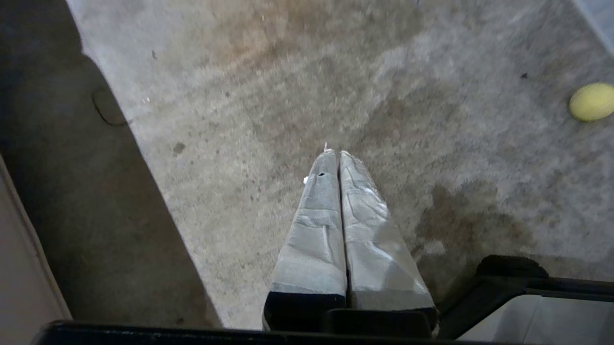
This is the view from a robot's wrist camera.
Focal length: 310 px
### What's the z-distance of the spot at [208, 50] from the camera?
Roughly 601 millimetres.

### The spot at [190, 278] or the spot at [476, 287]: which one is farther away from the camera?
The spot at [190, 278].

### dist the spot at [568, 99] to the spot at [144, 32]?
Roughly 833 millimetres.

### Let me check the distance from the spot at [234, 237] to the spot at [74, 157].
Roughly 347 millimetres.

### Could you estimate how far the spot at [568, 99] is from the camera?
Roughly 587 millimetres.

